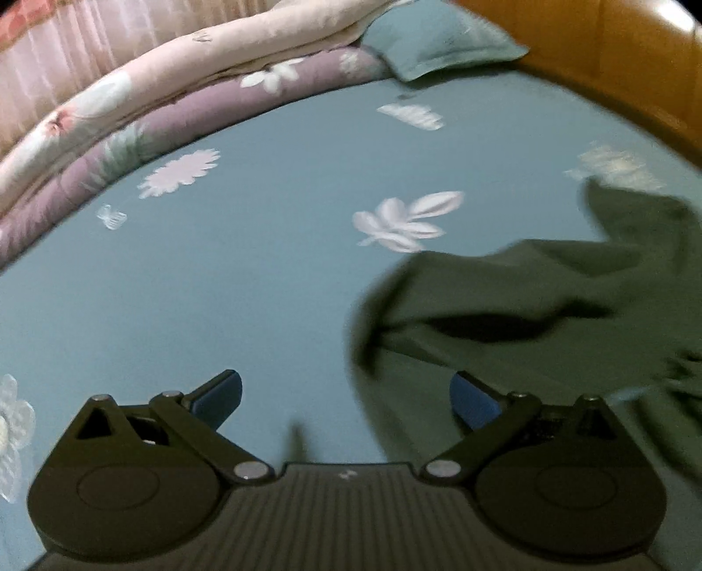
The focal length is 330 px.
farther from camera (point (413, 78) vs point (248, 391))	point (413, 78)
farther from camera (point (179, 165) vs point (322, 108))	point (322, 108)
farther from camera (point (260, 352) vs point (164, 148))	point (164, 148)
